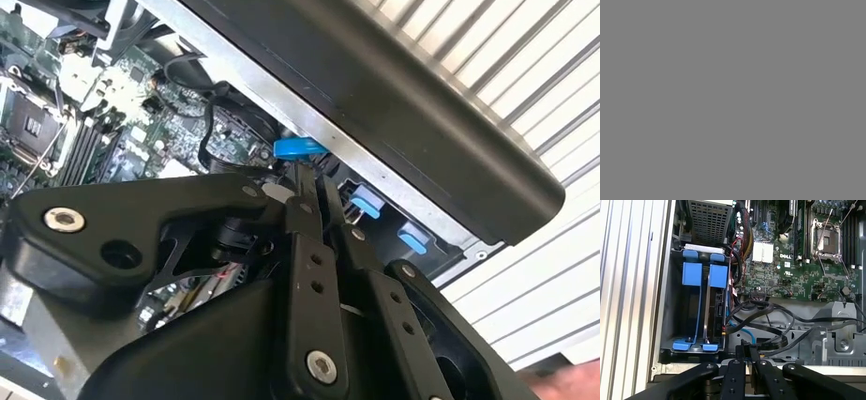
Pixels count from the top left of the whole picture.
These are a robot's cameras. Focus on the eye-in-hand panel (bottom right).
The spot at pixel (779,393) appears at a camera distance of 7 centimetres.
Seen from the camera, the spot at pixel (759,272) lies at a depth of 35 centimetres.
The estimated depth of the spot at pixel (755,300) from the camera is 33 centimetres.
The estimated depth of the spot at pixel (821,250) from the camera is 37 centimetres.
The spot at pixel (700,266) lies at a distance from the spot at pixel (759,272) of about 18 centimetres.
